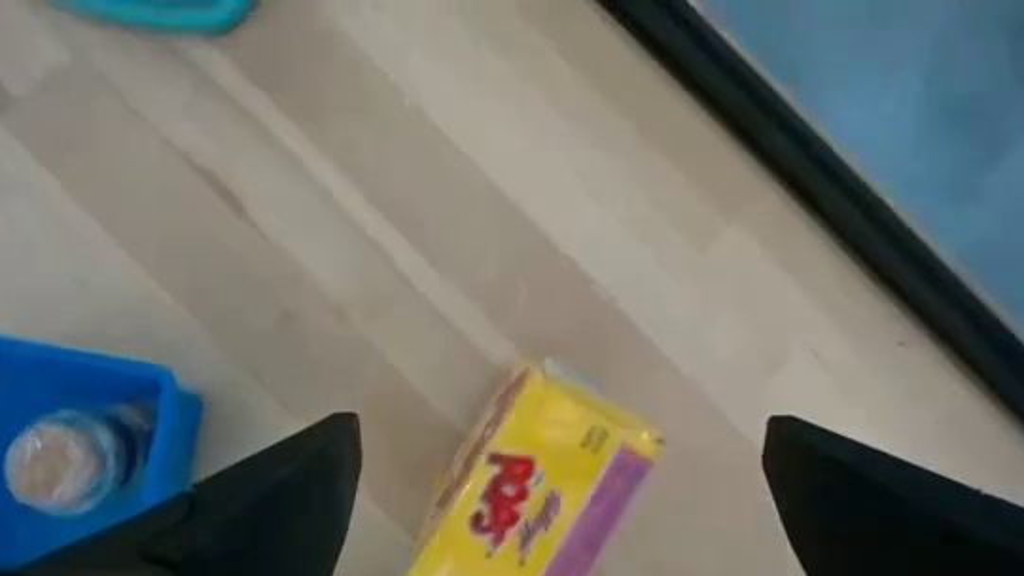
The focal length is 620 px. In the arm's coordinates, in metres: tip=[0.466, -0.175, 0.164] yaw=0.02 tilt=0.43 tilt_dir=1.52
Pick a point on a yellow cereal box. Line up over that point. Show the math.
Yellow cereal box: at (555, 457)
Where the gripper would land: (547, 424)
Gap right in the image: about 0.002 m
Gap up in the image: about -0.009 m
Image right, in the arm's axes = (cos(yaw), sin(yaw)) = (cos(0.02), sin(0.02)) = (1.000, 0.020)
Image up, in the arm's axes = (-sin(yaw), cos(yaw)) = (-0.020, 1.000)
Move = gap right * image right + gap up * image up = 0.002 * (1.000, 0.020) + (-0.009) * (-0.020, 1.000) = (0.002, -0.009) m
Goal = tip + move = (0.466, -0.175) + (0.002, -0.009) = (0.468, -0.184) m
Length of the move = sqrt(0.002^2 + (-0.009)^2) = 0.009 m
Lined up before the move (within 0.02 m)? 0.009 < 0.02, so yes
